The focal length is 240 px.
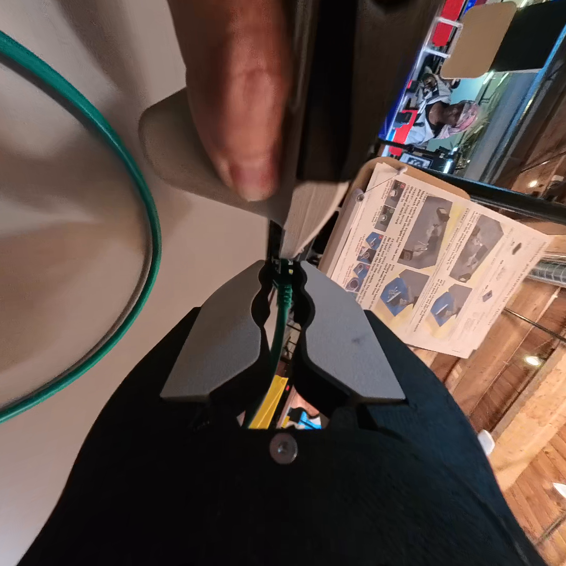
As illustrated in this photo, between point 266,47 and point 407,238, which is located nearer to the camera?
point 266,47

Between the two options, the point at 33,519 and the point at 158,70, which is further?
the point at 33,519

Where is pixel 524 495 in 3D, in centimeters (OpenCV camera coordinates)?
(269.1, 236.9, 264.5)

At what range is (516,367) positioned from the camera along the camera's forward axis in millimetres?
3438

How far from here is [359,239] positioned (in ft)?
1.359

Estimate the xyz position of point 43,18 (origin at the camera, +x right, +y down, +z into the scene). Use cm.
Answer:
(-9.3, -10.2, 9.2)

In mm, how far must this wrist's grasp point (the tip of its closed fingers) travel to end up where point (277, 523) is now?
115

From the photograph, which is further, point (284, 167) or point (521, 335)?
point (521, 335)

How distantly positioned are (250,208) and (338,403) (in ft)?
0.220

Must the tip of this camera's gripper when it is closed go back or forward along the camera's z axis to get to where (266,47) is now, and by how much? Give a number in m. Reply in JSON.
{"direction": "back", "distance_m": 0.102}

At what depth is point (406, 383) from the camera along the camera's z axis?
2.65 inches

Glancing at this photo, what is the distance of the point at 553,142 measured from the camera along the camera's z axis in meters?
4.513

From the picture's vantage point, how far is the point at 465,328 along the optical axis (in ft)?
1.756

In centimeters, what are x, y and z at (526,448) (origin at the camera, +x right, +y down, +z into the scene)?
(278.6, 189.3, 271.6)

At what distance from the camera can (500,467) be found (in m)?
2.845

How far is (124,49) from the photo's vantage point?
0.389ft

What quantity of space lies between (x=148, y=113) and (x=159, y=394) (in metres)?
0.075

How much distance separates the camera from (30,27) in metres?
0.090

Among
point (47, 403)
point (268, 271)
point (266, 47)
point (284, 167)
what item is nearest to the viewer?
point (266, 47)

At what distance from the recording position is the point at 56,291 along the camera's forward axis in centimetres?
13.2

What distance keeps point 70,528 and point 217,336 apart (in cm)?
4.9

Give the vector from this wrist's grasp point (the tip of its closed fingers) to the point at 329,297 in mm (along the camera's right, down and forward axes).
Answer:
(20, 14, -43)

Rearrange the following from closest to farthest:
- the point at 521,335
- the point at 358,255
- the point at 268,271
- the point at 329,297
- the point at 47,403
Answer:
the point at 329,297 → the point at 268,271 → the point at 47,403 → the point at 358,255 → the point at 521,335

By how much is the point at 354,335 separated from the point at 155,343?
0.689 feet

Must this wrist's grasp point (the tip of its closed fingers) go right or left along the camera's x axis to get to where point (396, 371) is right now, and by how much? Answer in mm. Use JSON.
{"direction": "right", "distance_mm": 34}

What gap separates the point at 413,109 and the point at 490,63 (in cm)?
58.5

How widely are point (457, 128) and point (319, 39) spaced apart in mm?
3031
